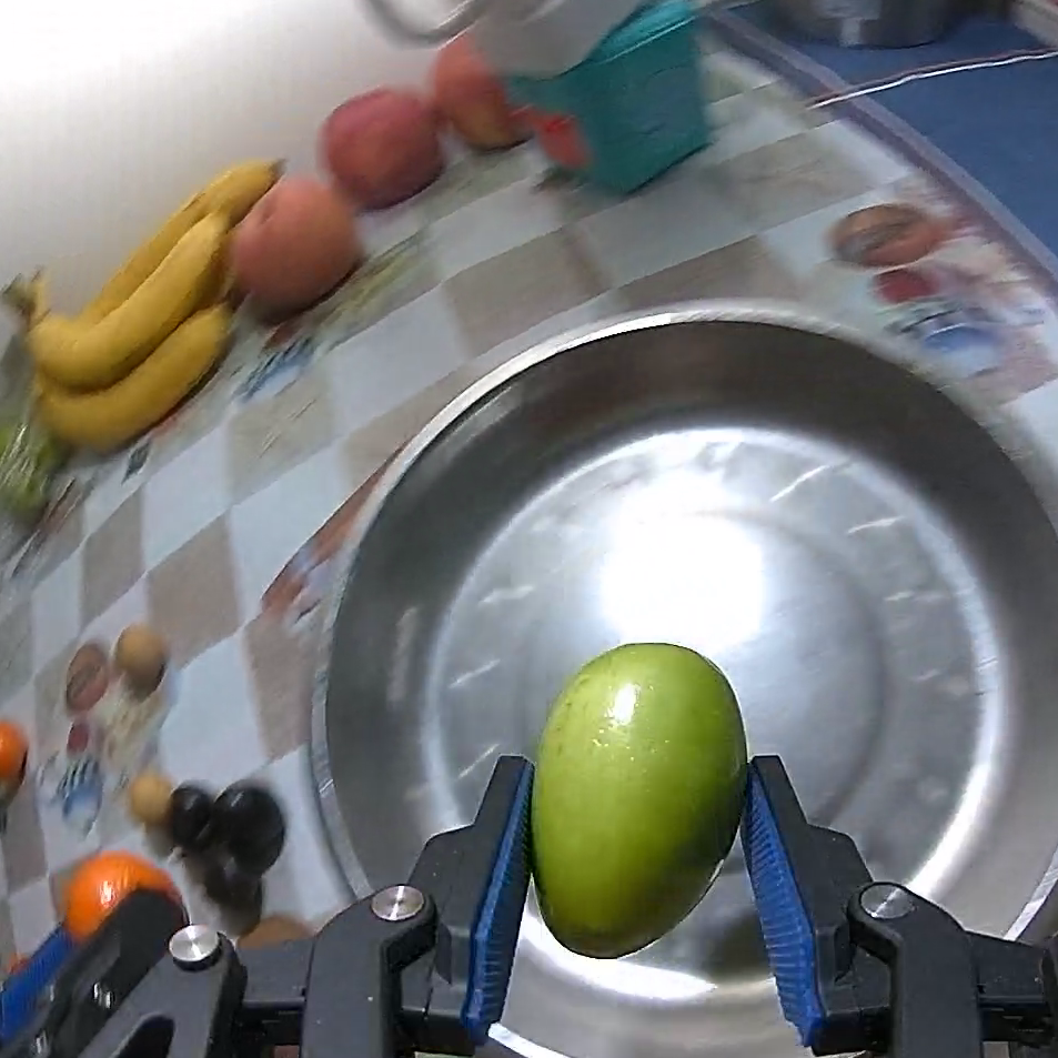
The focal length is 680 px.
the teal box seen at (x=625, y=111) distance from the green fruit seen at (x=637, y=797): 11.1 inches.
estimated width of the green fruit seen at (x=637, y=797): 1.4 inches.
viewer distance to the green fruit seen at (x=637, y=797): 4.0 inches.
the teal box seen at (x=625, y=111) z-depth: 9.5 inches.
